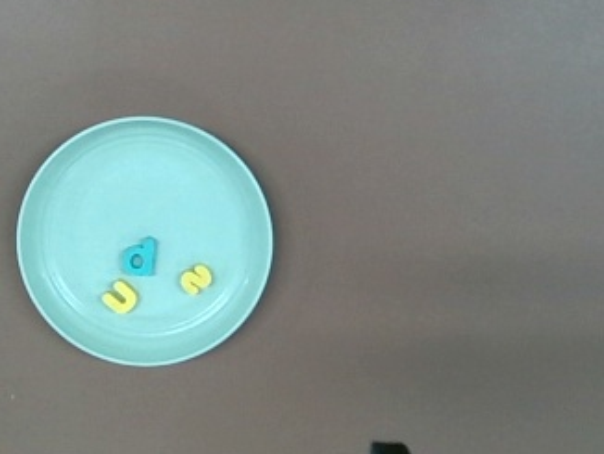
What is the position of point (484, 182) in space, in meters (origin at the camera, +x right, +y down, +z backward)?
(0.144, -0.036, -0.596)

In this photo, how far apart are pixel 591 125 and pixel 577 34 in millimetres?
73

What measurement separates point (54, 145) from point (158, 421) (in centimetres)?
24.6

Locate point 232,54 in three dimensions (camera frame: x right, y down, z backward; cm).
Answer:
(-5.4, -13.4, -55.1)

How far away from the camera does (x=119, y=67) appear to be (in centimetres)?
54.1

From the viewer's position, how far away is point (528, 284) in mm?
617

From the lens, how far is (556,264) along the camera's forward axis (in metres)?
0.617

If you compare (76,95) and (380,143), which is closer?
(76,95)

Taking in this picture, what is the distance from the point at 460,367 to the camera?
2.047ft

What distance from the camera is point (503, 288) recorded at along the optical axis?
0.615 meters

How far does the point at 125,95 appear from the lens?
54.6 cm

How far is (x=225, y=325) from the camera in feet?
1.875

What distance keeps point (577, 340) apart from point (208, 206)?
32.8 centimetres

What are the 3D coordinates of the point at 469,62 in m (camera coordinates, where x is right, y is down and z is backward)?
(0.130, -0.130, -0.576)

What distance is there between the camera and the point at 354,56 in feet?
1.848

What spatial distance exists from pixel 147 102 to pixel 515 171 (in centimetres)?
29.9

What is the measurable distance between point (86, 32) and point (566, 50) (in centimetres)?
37.5

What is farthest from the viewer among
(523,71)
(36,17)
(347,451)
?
(347,451)

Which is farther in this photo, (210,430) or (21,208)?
(210,430)

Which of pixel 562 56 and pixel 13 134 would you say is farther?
pixel 562 56

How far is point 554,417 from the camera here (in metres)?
0.643

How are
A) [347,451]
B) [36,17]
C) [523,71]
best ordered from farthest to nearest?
1. [347,451]
2. [523,71]
3. [36,17]

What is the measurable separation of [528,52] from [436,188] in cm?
12.7
